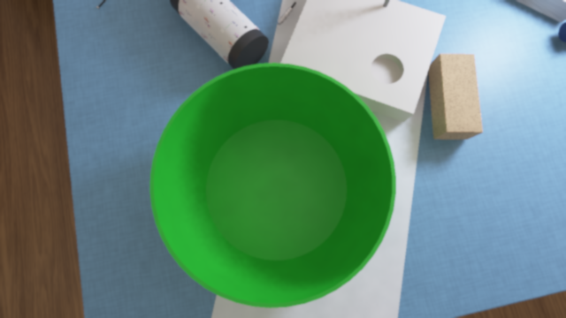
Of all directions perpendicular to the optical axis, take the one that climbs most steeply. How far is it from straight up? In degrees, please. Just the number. 79
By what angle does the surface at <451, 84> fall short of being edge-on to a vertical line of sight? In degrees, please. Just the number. 90
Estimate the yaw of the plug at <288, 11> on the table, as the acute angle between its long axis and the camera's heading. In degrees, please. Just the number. 39
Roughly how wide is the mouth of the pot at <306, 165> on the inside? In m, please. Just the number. 0.247
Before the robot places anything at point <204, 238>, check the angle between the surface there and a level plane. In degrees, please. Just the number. 69
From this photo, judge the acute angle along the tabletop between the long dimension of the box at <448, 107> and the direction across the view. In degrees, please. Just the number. 89
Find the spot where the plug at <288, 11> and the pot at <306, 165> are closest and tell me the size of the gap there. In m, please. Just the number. 0.140
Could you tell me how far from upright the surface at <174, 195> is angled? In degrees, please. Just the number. 10
